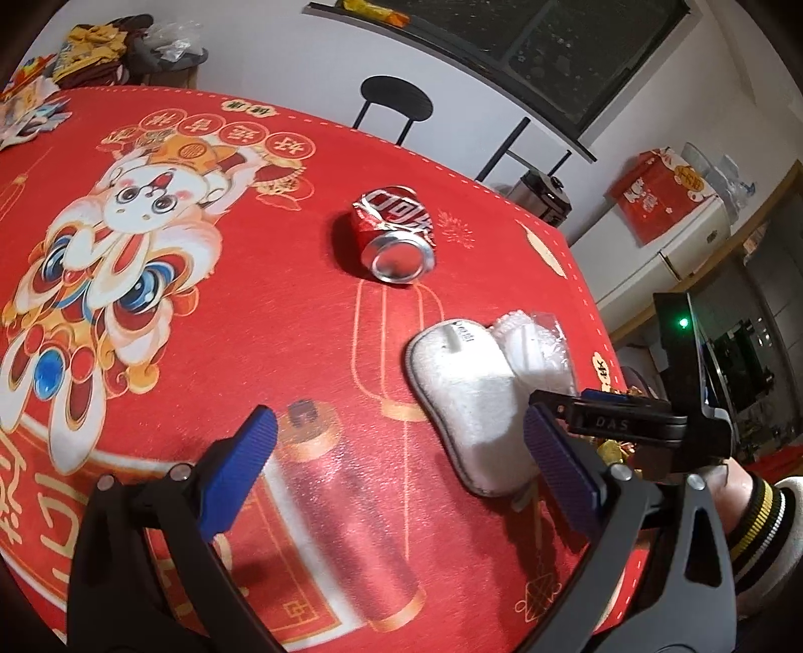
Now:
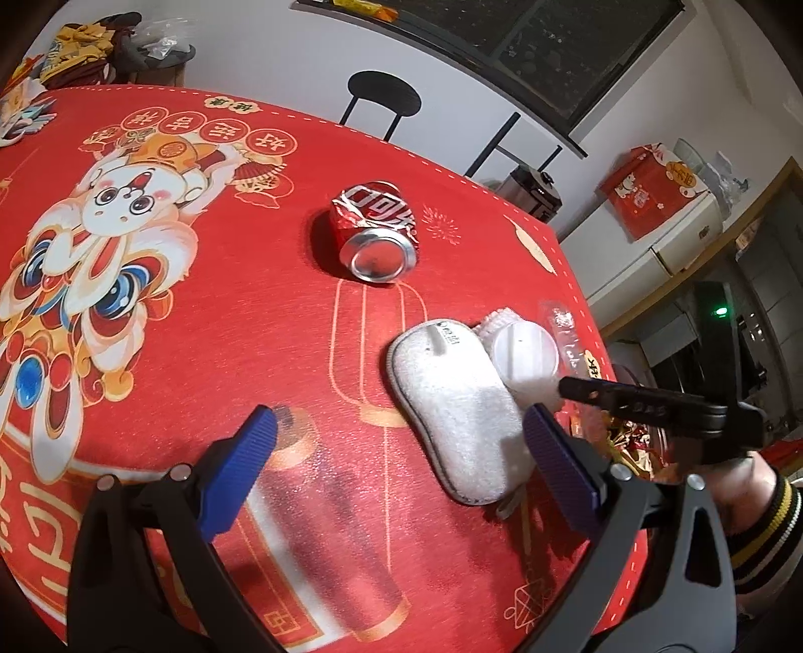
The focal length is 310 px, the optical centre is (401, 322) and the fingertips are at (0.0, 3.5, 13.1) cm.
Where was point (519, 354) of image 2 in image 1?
[532, 354]
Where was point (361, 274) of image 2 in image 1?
[381, 275]
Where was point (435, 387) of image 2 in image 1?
[452, 383]
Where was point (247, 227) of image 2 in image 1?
[269, 228]
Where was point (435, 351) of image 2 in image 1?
[451, 349]
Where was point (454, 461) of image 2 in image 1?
[471, 454]
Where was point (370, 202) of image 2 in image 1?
[389, 205]
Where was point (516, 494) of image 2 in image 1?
[529, 487]
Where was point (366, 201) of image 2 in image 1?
[385, 205]
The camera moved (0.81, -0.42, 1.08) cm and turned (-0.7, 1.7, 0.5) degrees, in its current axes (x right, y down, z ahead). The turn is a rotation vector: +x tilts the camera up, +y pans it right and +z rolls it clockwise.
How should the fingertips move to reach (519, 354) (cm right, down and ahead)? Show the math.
Match in image 1: (532, 354)
Lens distortion: small
Without the rotation = (532, 354) rotated by (0.7, -1.7, -0.5) degrees = (521, 349)
Parallax in y = 349 − 354 = -5 px, too small to triangulate
Estimated depth ≈ 26.1 cm
Right of the camera ≈ 10.5 cm
Down from the camera ≈ 2.9 cm
From the fingertips = (right, down, depth) − fingertips = (10.5, 2.9, 26.1) − (0.0, 3.5, 13.1) = (10.5, -0.6, 13.0) cm
Between the fingers? no
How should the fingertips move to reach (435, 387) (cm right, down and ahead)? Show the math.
Match in image 1: (452, 383)
Lens distortion: small
Without the rotation = (452, 383) rotated by (0.7, -1.7, -0.5) degrees = (443, 378)
Parallax in y = 378 − 387 = -9 px, too small to triangulate
Estimated depth ≈ 22.4 cm
Right of the camera = (x − centre x) × depth ÷ focal length = (435 − 401) × 22.4 ÷ 310 = 2.5 cm
Down from the camera = (y − centre y) × depth ÷ focal length = (387 − 322) × 22.4 ÷ 310 = 4.7 cm
From the fingertips = (right, down, depth) − fingertips = (2.5, 4.7, 22.4) − (0.0, 3.5, 13.1) = (2.5, 1.2, 9.3) cm
Between the fingers? no
